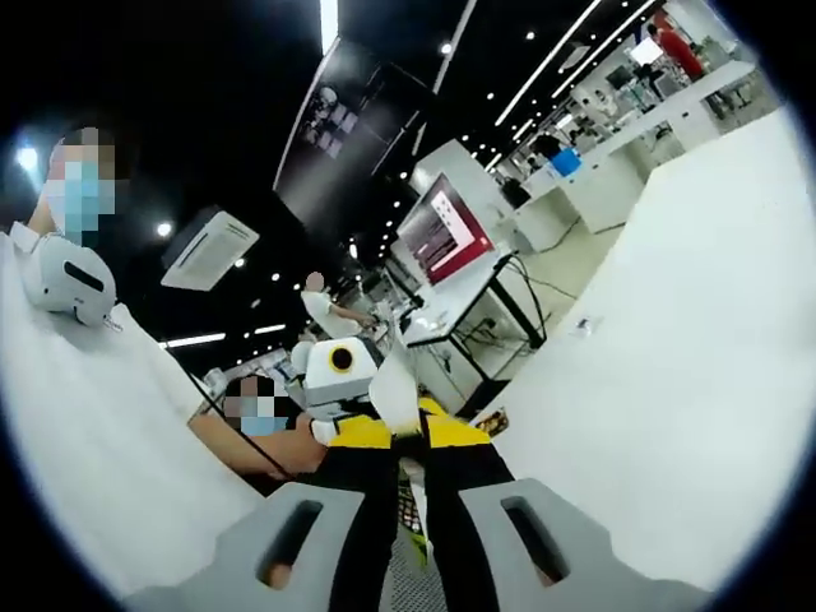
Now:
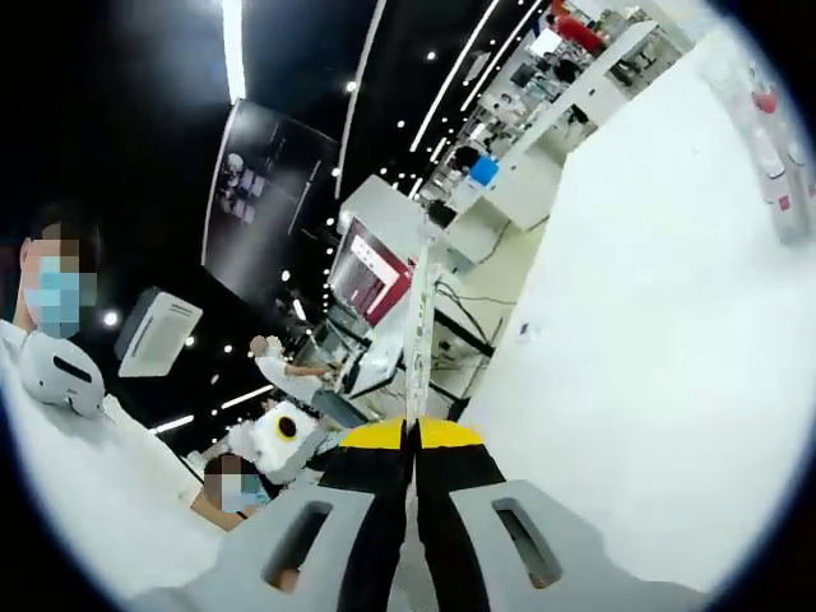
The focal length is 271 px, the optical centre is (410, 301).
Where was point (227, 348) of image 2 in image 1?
[275, 276]
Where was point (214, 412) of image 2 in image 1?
[247, 335]
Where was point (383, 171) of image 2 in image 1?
[464, 138]
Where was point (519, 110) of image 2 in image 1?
[610, 111]
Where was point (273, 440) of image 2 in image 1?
[323, 369]
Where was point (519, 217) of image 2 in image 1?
[589, 217]
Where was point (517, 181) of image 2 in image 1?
[596, 181]
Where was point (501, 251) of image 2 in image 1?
[566, 246]
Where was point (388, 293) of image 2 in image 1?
[458, 255]
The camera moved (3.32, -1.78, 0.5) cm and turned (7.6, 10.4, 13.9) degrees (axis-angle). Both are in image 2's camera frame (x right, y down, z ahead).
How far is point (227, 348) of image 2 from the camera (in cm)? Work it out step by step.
In image 1: (275, 276)
Lens distortion: too large to triangulate
Depth by eye ≈ 399.4 cm
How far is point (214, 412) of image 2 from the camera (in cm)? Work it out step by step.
In image 1: (247, 335)
Lens distortion: too large to triangulate
Depth by eye ≈ 419.9 cm
